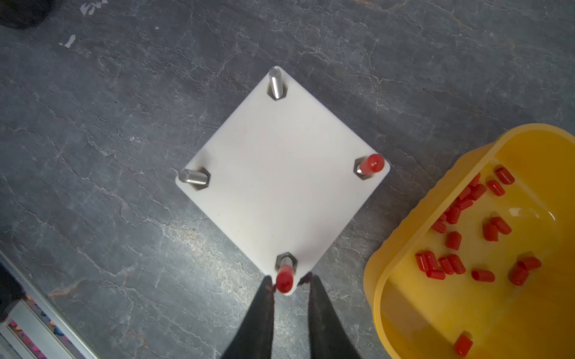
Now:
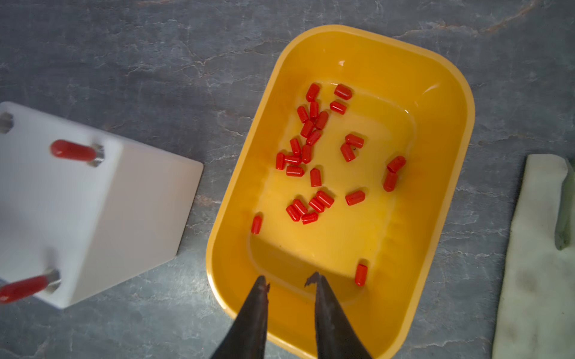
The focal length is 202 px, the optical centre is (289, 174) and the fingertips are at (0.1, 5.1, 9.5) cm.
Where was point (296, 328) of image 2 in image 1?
out of view
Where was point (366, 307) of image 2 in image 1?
out of view
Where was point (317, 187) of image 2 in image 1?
[451, 249]
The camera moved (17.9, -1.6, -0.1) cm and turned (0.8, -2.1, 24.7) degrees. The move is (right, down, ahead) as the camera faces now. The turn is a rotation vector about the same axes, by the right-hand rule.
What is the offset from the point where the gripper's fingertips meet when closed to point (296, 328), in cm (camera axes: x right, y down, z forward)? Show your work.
In image 1: out of view, so can't triangulate
Estimated depth: about 18.2 cm
Right of the camera: about 0.7 cm
Down from the camera: about 12.9 cm
Offset = (right, down, depth) - fingertips = (0.7, 12.9, 18.2) - (0.1, 5.1, 9.5) = (0.6, 7.8, 8.7) cm
Would closing now pinch that exact spot? no
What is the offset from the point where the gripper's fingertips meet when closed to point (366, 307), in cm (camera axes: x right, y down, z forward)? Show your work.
In image 1: out of view, so can't triangulate
Estimated depth: about 20.1 cm
Right of the camera: about 7.7 cm
Down from the camera: about 12.3 cm
Offset = (right, down, depth) - fingertips = (7.7, 12.3, 20.1) - (0.1, 5.1, 9.5) = (7.6, 7.2, 10.6) cm
Would closing now pinch that exact spot? no
